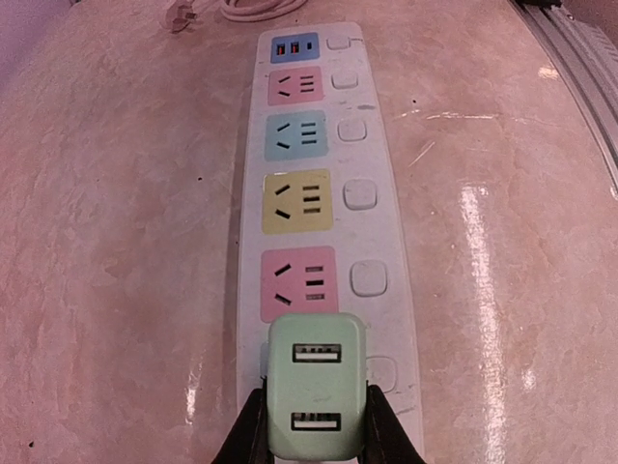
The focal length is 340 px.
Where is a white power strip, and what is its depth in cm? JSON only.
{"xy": [316, 123], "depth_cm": 18.5}
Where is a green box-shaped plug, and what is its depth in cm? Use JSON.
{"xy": [316, 393], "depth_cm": 7.8}
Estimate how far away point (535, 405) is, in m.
0.136
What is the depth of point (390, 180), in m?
0.166
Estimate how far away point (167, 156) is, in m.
0.229
